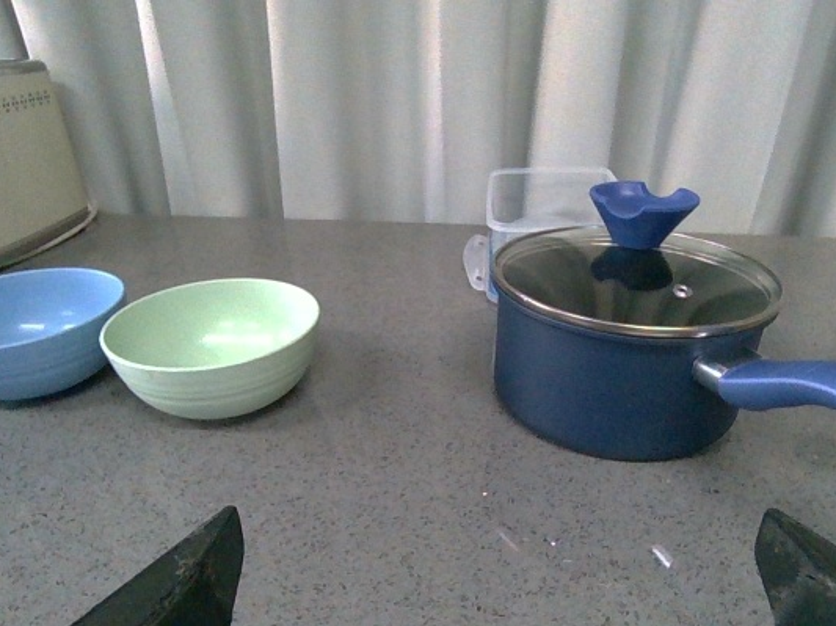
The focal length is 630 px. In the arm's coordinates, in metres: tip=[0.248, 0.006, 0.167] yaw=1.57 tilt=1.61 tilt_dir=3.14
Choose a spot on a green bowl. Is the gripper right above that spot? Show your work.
Green bowl: pixel (212, 345)
Spot straight below the gripper: below the picture
Offset right in the picture ≈ -0.176 m
Offset up in the picture ≈ 0.339 m
Picture right, in the arm's axes = (cos(yaw), sin(yaw)) = (cos(1.57), sin(1.57)) = (0.001, 1.000)
Picture up, in the arm's axes = (-sin(yaw), cos(yaw)) = (-1.000, 0.001)
Move = offset right × picture right + offset up × picture up = -0.176 × (0.001, 1.000) + 0.339 × (-1.000, 0.001) = (-0.339, -0.176) m
Goal = tip + move = (0.248, 0.006) + (-0.339, -0.176) = (-0.091, -0.170) m
Distance to move = √((-0.339)² + (-0.176)²) = 0.382 m
Lined up (within 0.02 m)? 0.382 ≥ 0.02, so no
